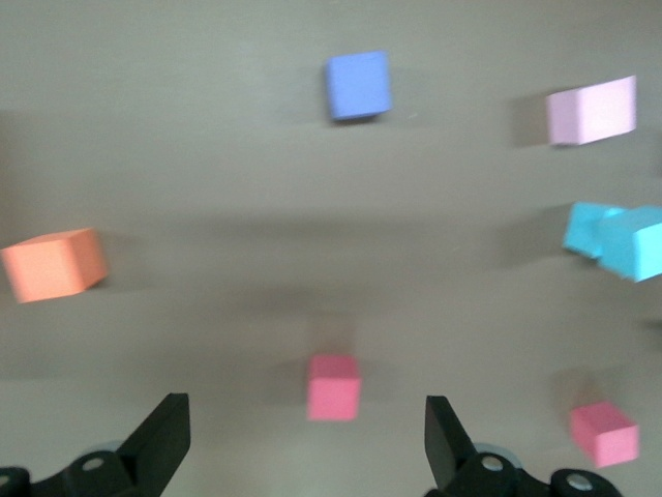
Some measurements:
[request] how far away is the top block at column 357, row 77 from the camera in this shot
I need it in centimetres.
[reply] roughly 41.0 centimetres
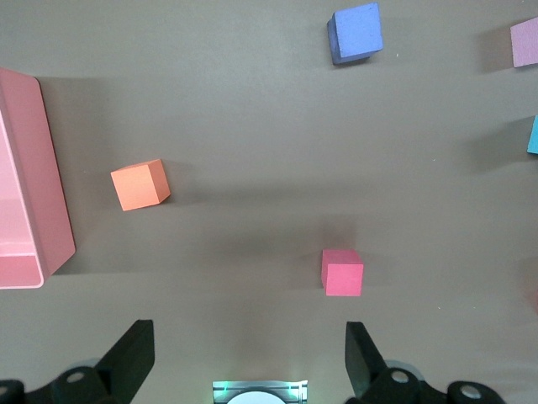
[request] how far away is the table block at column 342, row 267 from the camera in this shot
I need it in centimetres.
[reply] roughly 53.2 centimetres
